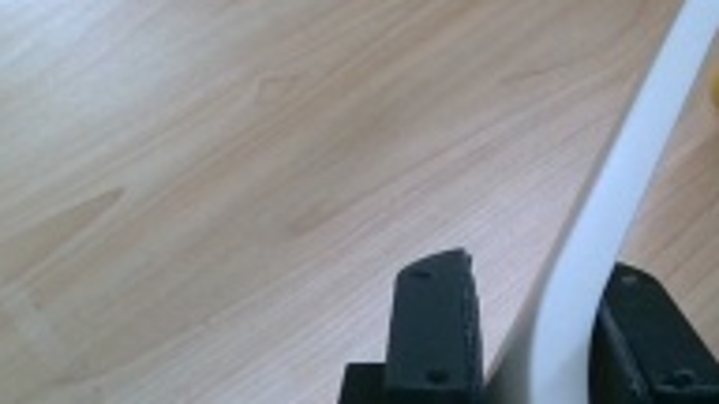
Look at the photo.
What's the distance to the spot at pixel (454, 99) from the camera position?
[1] 63.6 centimetres
[2] 118.9 centimetres
[3] 34.0 centimetres

3

Estimate depth: the spot at pixel (65, 237).
[1] 48.4 centimetres
[2] 79.4 centimetres
[3] 130.1 centimetres
[4] 29.5 centimetres

4

Checking: how far is the spot at pixel (125, 233) from my camera right now?
[1] 49.6 centimetres
[2] 29.7 centimetres

2

Let me know the depth of the spot at pixel (293, 144).
[1] 146.9 centimetres
[2] 53.4 centimetres
[3] 88.6 centimetres
[4] 32.2 centimetres

4

Distance of the spot at pixel (125, 233) relative to the spot at pixel (293, 144)?
[1] 28.2 centimetres
[2] 14.2 centimetres
[3] 7.1 centimetres
[4] 56.3 centimetres

3

depth from camera for the spot at pixel (170, 263)
[1] 29.0 centimetres
[2] 169.8 centimetres
[3] 52.3 centimetres
[4] 94.3 centimetres

1

Could you work out the distance between the spot at pixel (226, 237) and the spot at pixel (170, 263)?
[1] 5.6 centimetres
[2] 9.1 centimetres
[3] 3.5 centimetres
[4] 2.1 centimetres

4

How far away from the viewer does the spot at pixel (256, 136) sit?
[1] 32.4 centimetres
[2] 117.6 centimetres
[3] 17.0 centimetres
[4] 61.7 centimetres

1

